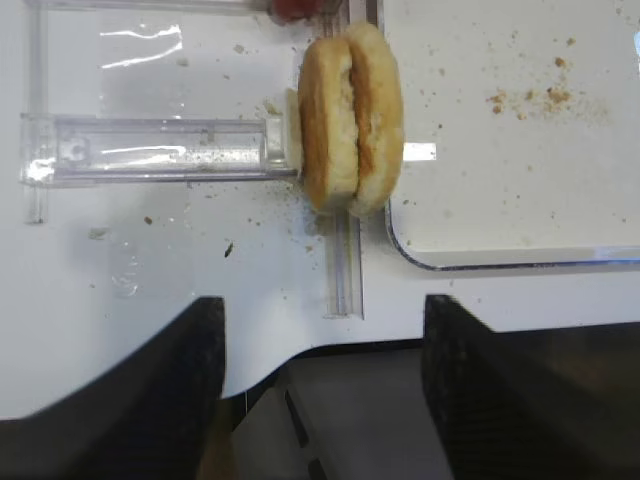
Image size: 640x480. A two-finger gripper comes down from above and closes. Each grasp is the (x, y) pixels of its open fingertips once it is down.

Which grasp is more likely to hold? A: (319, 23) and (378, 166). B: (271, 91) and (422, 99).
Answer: B

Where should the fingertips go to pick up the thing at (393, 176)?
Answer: [[242, 144], [425, 124]]

